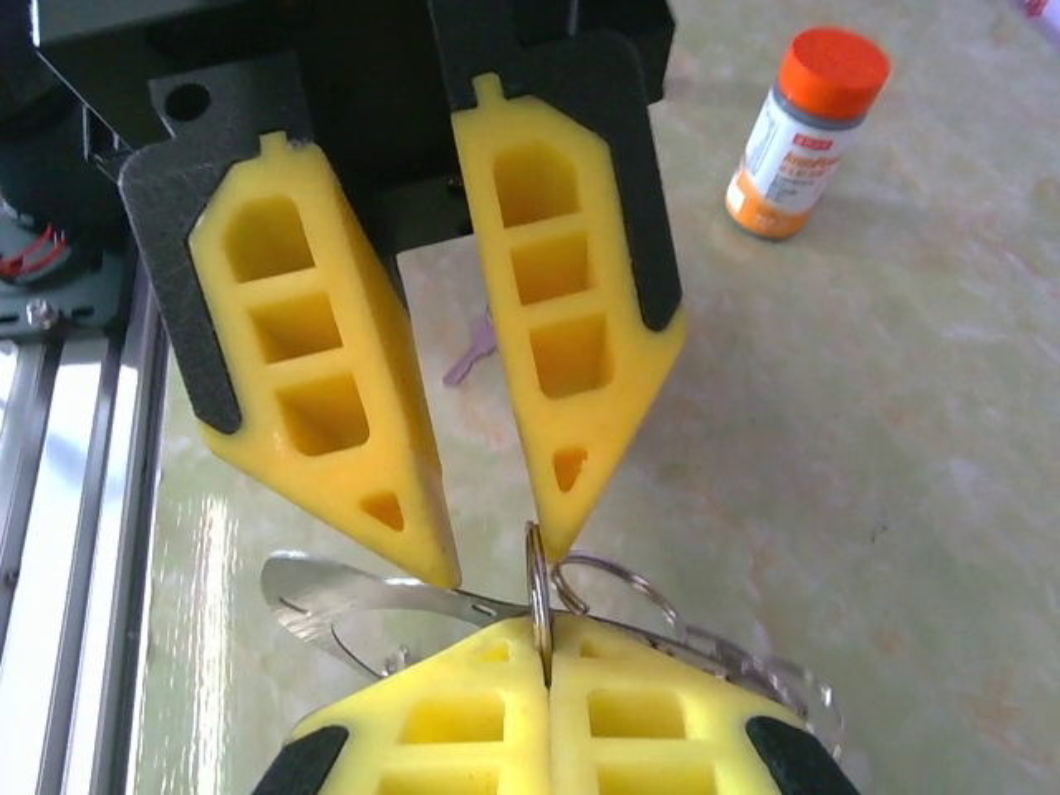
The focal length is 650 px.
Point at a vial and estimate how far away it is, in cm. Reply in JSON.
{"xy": [833, 70], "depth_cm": 31.9}
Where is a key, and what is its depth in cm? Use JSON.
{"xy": [466, 360], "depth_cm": 34.3}
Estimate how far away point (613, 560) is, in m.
0.296
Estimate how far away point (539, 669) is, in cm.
7.5
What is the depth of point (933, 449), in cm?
33.9
